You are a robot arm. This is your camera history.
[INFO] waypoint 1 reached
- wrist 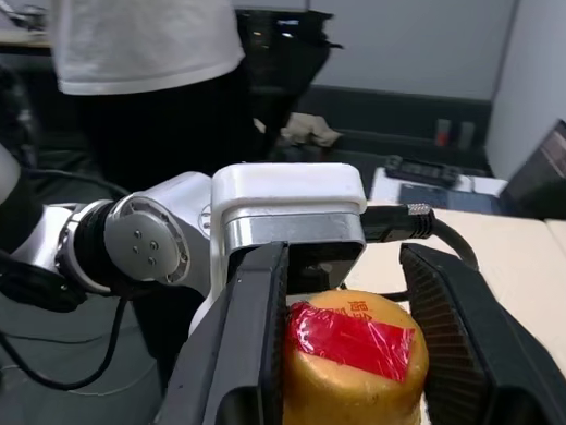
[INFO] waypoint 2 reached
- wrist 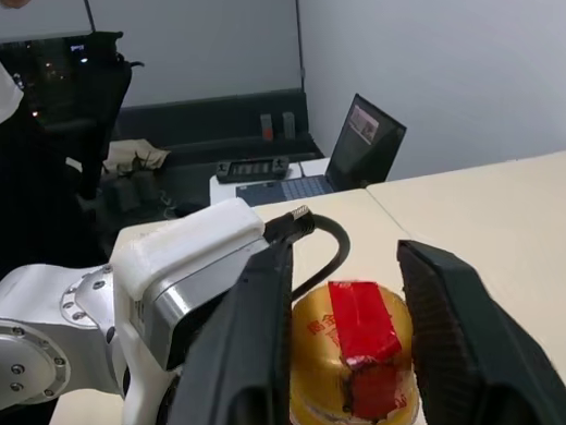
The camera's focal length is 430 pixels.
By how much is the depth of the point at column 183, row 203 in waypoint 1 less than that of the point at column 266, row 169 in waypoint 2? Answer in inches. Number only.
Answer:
33.6
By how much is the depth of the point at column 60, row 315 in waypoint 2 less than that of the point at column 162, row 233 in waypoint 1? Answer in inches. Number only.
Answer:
1.8
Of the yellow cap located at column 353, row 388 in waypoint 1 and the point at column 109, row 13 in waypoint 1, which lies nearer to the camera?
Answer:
yellow cap located at column 353, row 388 in waypoint 1
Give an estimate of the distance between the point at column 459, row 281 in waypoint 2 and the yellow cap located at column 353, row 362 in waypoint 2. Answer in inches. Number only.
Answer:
1.0
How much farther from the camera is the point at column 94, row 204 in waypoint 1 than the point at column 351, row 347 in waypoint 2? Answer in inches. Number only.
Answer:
8.8
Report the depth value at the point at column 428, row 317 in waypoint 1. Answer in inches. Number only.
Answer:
3.1
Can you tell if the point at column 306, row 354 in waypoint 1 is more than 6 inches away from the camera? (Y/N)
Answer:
N
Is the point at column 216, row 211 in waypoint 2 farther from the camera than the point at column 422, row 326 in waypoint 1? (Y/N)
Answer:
Y
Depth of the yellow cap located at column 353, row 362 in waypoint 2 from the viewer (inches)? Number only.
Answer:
3.1
